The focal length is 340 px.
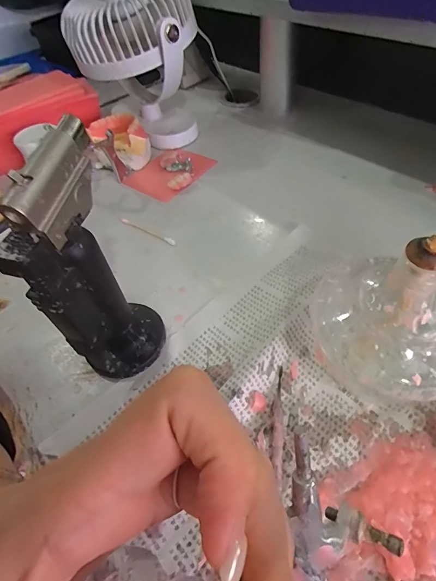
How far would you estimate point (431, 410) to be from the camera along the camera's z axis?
207 millimetres

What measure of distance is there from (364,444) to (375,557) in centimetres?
5.3

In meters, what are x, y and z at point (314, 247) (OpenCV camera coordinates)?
(0.089, -0.040, 0.314)

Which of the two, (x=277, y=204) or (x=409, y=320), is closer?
(x=409, y=320)

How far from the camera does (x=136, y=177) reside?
16.16 inches

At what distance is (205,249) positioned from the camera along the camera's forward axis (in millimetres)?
319

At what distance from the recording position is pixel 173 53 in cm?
37.3

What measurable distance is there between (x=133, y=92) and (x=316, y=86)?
260mm

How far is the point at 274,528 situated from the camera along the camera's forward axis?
93mm

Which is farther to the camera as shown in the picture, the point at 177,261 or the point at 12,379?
the point at 177,261

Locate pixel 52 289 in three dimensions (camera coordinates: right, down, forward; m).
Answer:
(-0.078, -0.001, 0.161)

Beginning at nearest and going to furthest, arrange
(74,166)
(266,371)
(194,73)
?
(74,166) < (266,371) < (194,73)

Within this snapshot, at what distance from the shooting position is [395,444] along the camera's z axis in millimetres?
197

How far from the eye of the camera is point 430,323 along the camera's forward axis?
0.171 m

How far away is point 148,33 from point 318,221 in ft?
0.881

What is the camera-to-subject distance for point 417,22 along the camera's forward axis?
26.3 cm

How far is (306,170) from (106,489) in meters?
0.374

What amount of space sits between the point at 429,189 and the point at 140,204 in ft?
0.995

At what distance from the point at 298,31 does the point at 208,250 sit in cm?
32.1

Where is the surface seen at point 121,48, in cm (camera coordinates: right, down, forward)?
(-10.3, -25.9, 36.4)

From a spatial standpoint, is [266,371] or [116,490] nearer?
[116,490]

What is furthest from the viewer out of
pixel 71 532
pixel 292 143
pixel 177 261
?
pixel 292 143

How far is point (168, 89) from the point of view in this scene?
40.3cm
